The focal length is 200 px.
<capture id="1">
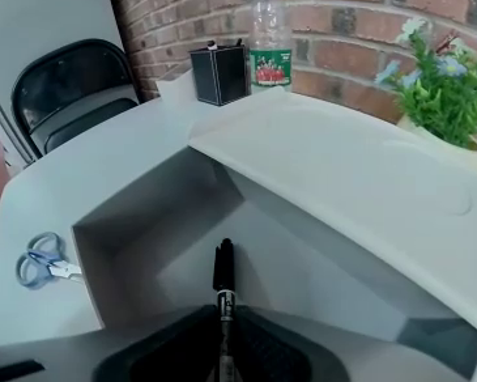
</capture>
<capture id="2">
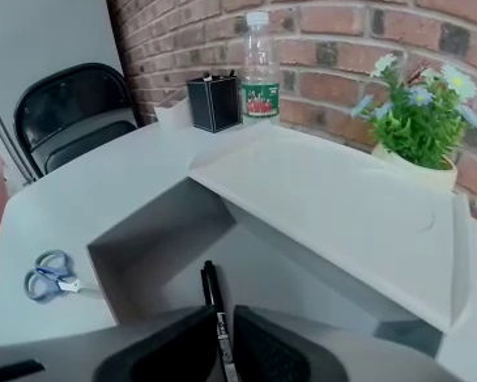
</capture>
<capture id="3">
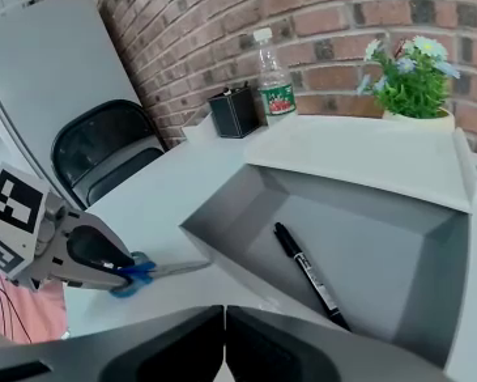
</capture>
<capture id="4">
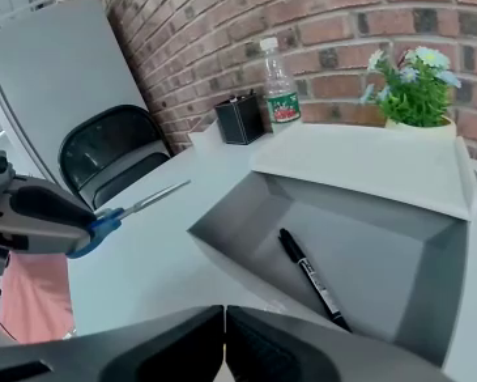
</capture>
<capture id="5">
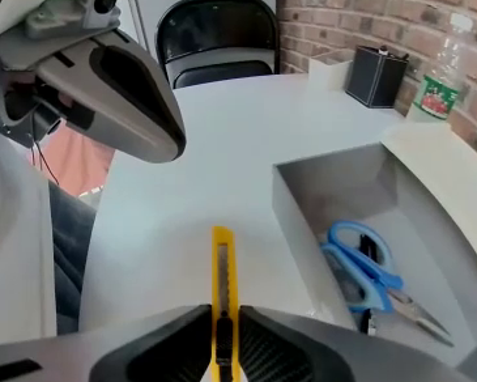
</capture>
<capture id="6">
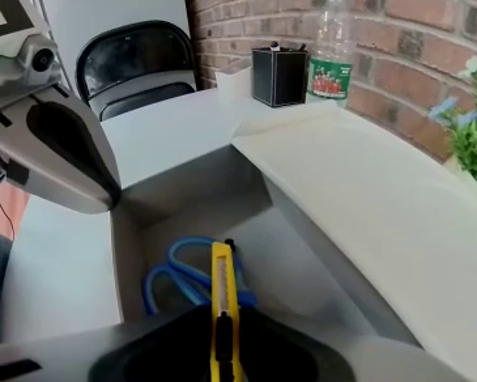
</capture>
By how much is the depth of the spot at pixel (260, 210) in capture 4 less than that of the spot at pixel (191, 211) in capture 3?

4.8 centimetres

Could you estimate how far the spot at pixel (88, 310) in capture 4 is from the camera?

21.2 centimetres

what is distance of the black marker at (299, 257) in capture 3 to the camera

17.8 centimetres

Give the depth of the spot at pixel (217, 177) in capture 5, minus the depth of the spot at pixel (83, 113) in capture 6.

12.7 centimetres

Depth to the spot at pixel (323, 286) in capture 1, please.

12.5 centimetres

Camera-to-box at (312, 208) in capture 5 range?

18.9 centimetres

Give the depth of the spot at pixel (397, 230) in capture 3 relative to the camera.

17.0 centimetres

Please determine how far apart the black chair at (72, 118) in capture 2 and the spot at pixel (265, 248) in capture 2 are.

75.9 centimetres

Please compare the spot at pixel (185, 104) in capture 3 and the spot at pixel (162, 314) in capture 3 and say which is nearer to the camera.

the spot at pixel (162, 314) in capture 3

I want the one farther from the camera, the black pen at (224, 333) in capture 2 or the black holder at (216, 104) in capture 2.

the black holder

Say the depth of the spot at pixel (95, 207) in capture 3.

46.6 centimetres

